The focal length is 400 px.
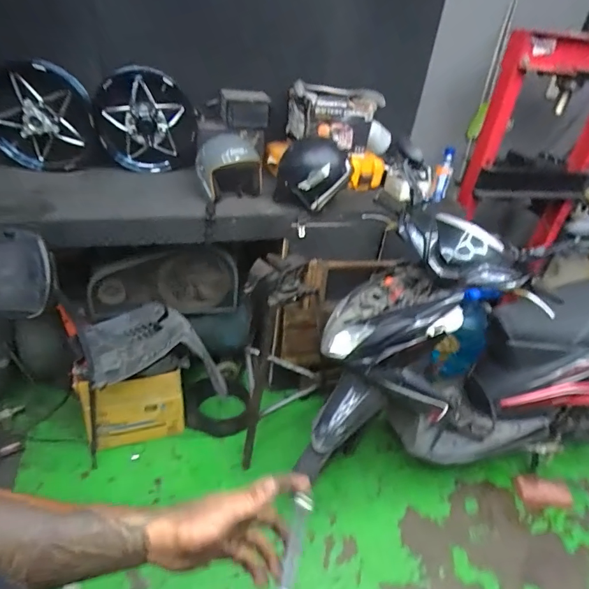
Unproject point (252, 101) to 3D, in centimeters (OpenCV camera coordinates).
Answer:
(-18.5, -84.4, 176.4)

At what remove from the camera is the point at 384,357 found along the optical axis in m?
1.243

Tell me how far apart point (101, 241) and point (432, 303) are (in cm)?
111.1

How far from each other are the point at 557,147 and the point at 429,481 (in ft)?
6.721

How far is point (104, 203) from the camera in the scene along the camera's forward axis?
1.442 metres

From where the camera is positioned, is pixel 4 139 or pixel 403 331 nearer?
pixel 403 331

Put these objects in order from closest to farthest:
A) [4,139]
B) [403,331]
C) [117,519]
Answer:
1. [117,519]
2. [403,331]
3. [4,139]

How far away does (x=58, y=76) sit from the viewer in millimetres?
1475

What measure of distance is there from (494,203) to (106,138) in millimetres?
1824

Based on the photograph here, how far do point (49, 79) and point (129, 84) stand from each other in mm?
283

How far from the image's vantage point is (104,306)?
65.94 inches

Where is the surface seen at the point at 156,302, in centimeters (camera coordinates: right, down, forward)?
(-57.3, 3.3, 167.8)

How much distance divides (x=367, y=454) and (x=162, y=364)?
3.003 feet

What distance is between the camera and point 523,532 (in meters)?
1.539

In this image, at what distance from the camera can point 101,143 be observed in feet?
5.436

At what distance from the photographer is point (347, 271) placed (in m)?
1.622

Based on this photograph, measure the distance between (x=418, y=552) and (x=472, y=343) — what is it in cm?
102.6

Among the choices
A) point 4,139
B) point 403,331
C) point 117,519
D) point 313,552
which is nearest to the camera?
point 117,519

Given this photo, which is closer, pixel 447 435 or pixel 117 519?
pixel 117 519

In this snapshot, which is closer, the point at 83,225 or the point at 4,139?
the point at 83,225

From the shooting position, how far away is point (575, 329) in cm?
140.5

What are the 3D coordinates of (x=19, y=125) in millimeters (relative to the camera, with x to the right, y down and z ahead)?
(-1016, -623, 1494)

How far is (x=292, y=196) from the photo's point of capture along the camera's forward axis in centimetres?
154.4
